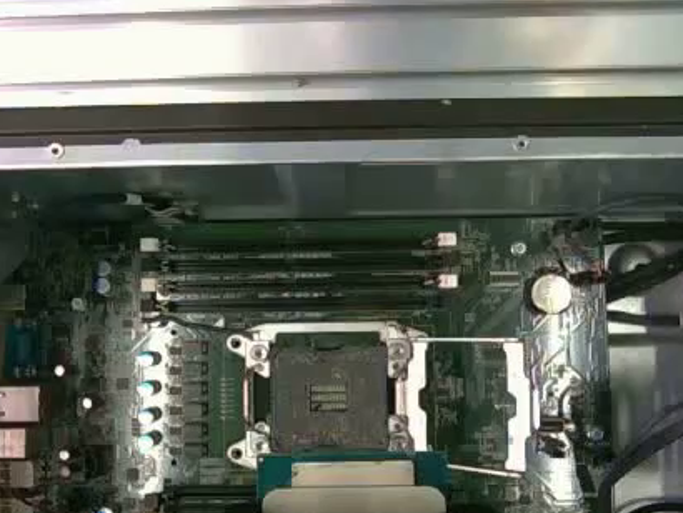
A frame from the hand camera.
From the viewpoint of this photo, the cpu cover at (472, 350) is 339 millimeters away.
The straight-line distance between the cpu cover at (472, 350) and the spot at pixel (332, 440) is 84 millimeters.
Measured from the camera, the spot at pixel (332, 440) is 327 millimeters away.
The distance from the camera to the spot at pixel (35, 212) is 298 millimeters.
Measured point to point, the spot at pixel (373, 147) and the spot at pixel (402, 82) are 184 millimeters apart.
The depth of the spot at pixel (660, 227) is 363 millimeters.
From where the picture was taken, the spot at pixel (77, 234) is about 340 millimeters away.
Along the camera's viewing axis, the spot at pixel (373, 147) is 197 millimeters out.
